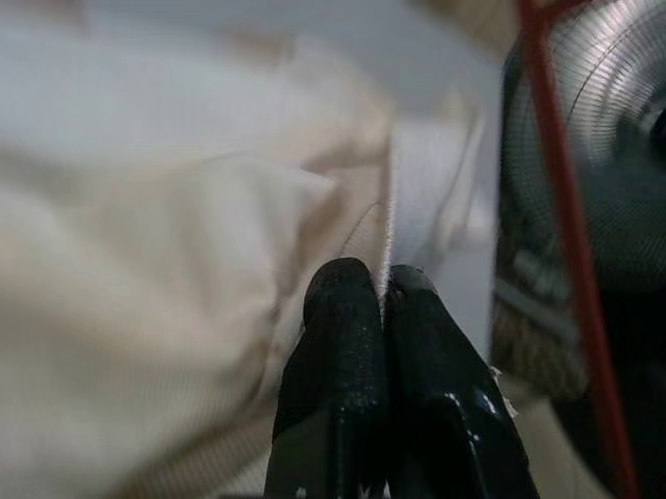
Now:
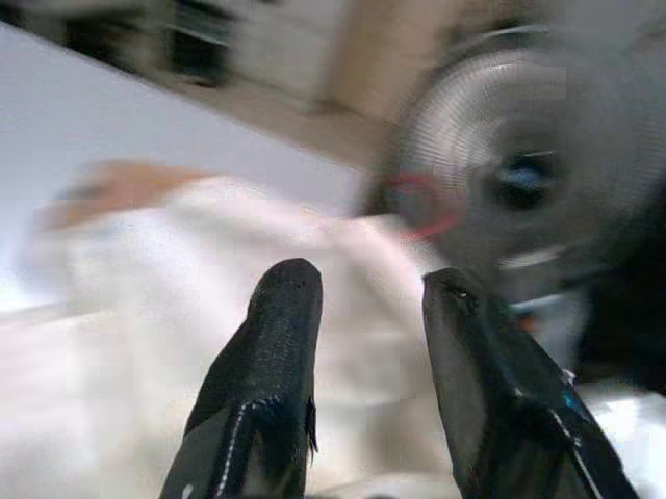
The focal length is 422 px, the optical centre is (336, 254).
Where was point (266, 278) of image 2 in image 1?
on the gripper
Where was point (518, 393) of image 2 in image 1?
on the gripper
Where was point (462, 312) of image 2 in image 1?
on the gripper
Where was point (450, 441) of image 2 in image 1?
on the gripper
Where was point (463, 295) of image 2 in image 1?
on the gripper
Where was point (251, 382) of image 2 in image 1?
on the gripper
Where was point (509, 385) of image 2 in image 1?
on the gripper
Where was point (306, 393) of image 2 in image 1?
on the gripper
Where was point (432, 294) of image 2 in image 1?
on the gripper
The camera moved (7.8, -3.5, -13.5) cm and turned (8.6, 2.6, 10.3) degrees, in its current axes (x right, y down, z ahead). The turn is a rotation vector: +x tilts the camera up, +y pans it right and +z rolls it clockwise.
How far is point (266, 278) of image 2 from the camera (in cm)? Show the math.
Same point in image 1: it moves with the camera, so can't triangulate
Estimated depth ≈ 9.1 cm
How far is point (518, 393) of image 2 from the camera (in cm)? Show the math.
Same point in image 1: it moves with the camera, so can't triangulate
Estimated depth ≈ 6.0 cm
